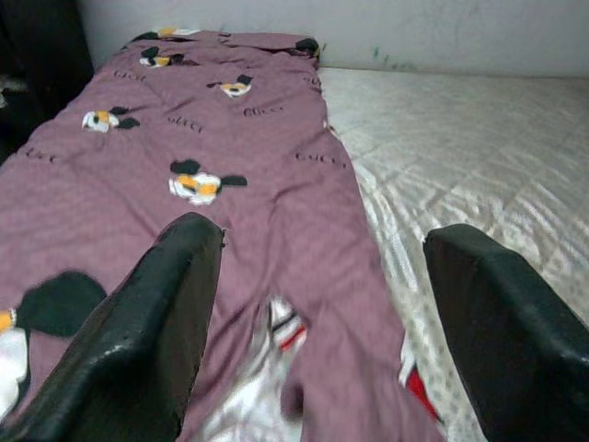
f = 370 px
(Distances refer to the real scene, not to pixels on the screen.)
Quick check: how far is point (167,63) from point (394,385)?
Approx. 104.6 centimeters.
Quick check: how far is point (208,389) from point (185,122)?
Approx. 63.2 centimeters.
Quick check: how far is point (170,136) from point (364,185)?
Approx. 39.8 centimeters.
Estimate the extra distance from the camera to point (167,63) compared with point (185,122).
Approx. 26.8 centimeters.
what depth is point (170,136) at
Approx. 75.0 centimeters.
